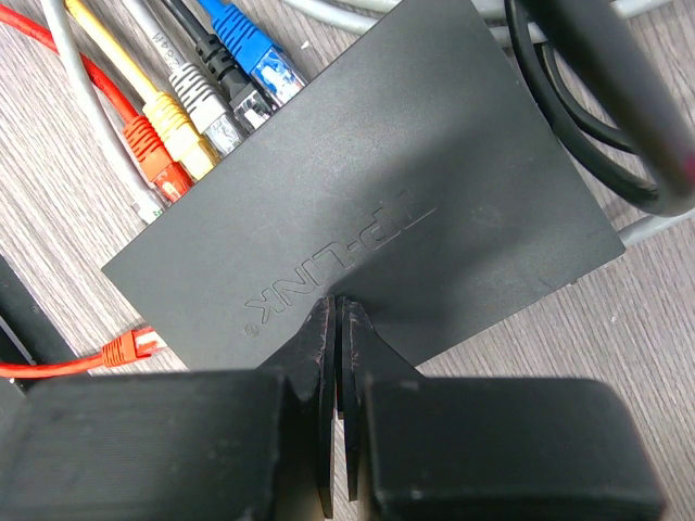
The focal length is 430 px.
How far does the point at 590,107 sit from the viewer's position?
0.488 feet

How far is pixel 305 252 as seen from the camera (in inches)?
5.82

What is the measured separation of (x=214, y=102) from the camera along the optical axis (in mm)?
146

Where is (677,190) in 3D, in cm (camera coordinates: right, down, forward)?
(4.9, -1.0, 6.3)

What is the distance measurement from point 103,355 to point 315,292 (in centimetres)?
11.9

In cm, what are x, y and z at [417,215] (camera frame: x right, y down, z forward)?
(2.2, -1.4, 13.7)

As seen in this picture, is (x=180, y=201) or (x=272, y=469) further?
(x=180, y=201)

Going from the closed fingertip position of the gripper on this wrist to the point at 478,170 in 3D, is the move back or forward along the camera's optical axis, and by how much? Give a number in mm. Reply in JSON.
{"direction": "back", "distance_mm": 20}

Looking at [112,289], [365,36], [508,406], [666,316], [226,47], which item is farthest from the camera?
[112,289]

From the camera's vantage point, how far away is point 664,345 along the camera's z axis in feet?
0.56

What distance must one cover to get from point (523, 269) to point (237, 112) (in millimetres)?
110

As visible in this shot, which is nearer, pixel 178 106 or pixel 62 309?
pixel 178 106

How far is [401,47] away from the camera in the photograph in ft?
0.40

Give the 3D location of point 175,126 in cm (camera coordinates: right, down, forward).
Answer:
(-6.2, -4.8, 15.1)

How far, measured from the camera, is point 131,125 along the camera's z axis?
157 mm

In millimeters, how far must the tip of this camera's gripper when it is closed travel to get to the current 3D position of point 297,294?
17

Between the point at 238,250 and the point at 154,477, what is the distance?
0.13m

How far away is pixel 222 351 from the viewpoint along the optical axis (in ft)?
0.55

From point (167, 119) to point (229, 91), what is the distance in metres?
0.03

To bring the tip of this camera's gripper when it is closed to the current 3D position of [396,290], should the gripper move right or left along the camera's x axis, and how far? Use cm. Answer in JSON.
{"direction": "right", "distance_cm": 1.9}

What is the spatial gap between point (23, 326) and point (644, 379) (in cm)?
30.9

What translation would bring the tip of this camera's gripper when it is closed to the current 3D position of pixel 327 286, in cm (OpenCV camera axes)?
(-0.5, -0.9, 0.1)

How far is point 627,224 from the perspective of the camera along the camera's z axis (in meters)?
0.16

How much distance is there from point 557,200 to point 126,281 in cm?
15.7

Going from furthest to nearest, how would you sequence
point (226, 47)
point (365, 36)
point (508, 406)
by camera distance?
point (226, 47)
point (365, 36)
point (508, 406)

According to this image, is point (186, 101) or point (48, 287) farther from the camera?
point (48, 287)

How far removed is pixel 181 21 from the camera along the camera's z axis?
0.484ft
